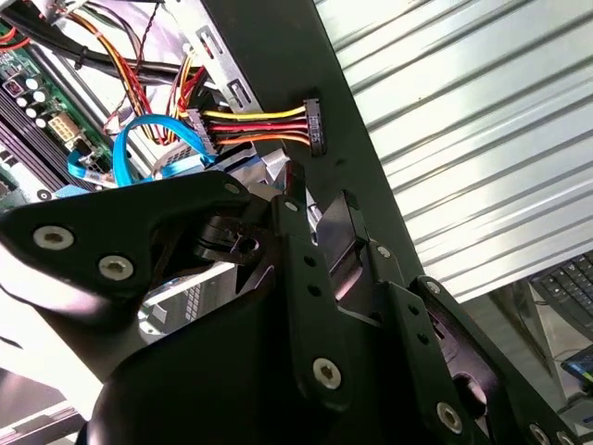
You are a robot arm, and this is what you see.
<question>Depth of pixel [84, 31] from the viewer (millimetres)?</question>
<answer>269</answer>
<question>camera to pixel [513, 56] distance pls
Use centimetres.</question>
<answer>32.3</answer>
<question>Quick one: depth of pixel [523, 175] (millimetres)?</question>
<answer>395</answer>
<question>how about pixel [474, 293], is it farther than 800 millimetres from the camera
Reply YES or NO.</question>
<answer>NO</answer>
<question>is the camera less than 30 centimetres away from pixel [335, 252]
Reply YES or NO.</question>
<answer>YES</answer>
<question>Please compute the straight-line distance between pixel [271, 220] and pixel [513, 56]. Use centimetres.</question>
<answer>32.8</answer>
